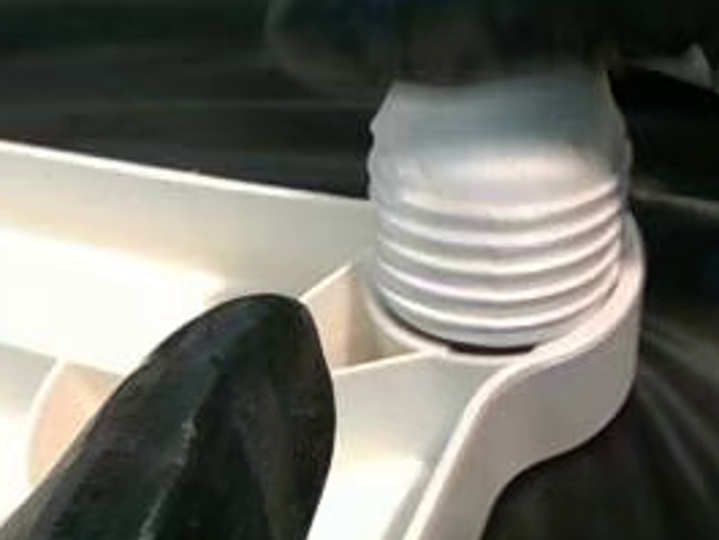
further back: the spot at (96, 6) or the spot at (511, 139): The spot at (96, 6)
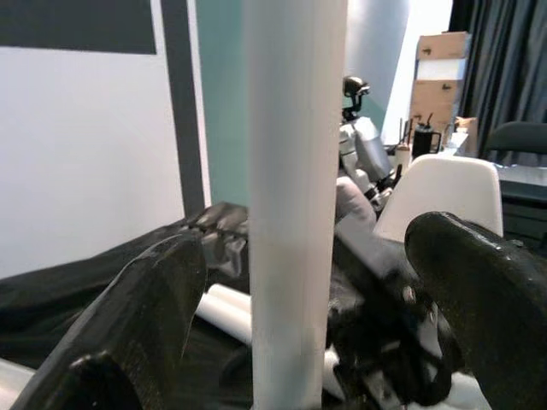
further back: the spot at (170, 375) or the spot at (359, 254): The spot at (359, 254)
